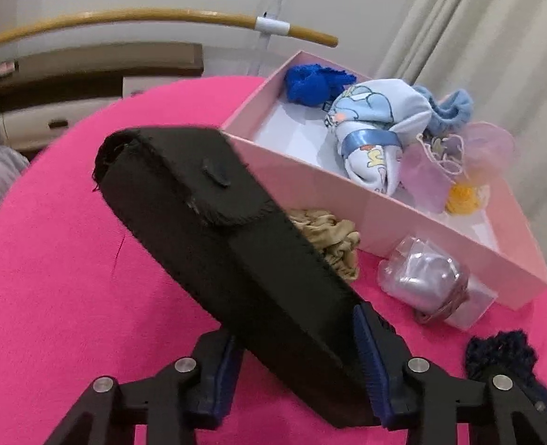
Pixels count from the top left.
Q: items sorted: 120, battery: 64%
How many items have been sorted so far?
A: 120 items have been sorted so far.
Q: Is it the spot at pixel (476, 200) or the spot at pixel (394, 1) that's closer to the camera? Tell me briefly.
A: The spot at pixel (476, 200), by the look of it.
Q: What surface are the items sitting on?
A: a bright pink tabletop
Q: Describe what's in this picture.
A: A long black case is at the gripper's jaws over a pink surface, with a light pink box of small cloth items and a few loose bundles behind it.
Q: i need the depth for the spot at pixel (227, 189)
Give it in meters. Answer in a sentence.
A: Its depth is about 0.08 m.
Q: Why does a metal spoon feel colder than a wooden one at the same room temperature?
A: Metal conducts heat away from your hand faster than wood does.
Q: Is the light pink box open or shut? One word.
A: Open
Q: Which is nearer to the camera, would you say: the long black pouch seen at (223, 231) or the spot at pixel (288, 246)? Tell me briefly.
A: the long black pouch seen at (223, 231)
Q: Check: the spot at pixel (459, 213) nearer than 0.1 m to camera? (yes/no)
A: No.
